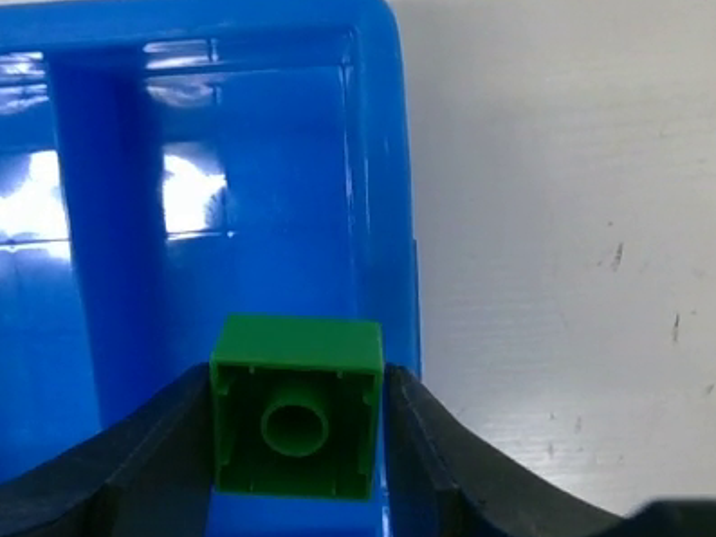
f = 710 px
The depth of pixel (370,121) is 16.9 cm.
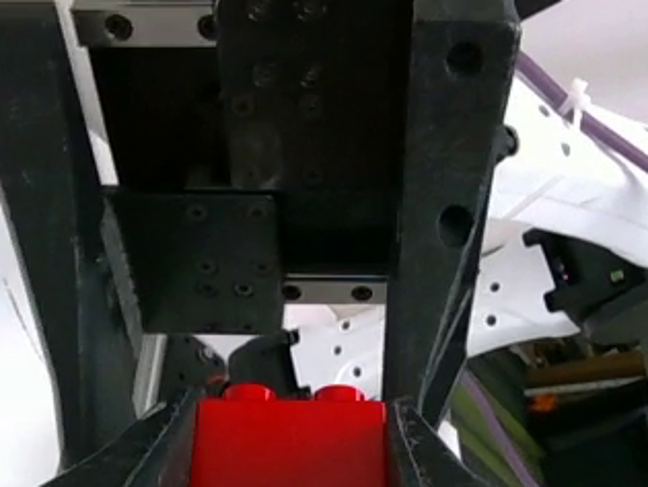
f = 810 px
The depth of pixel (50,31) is 16.1 cm.
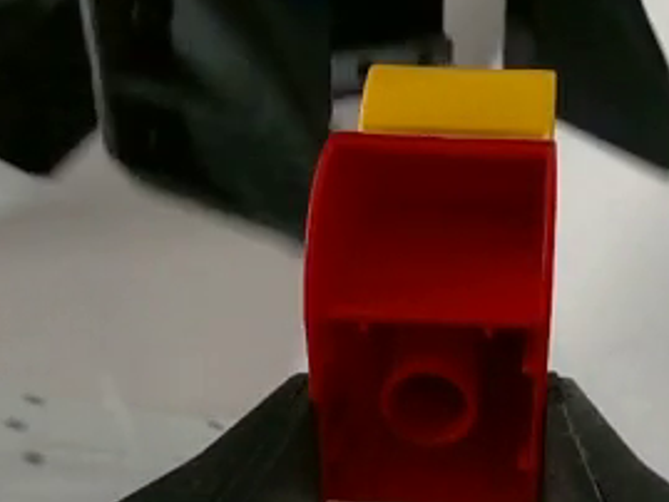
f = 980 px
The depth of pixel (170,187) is 22.6 cm.
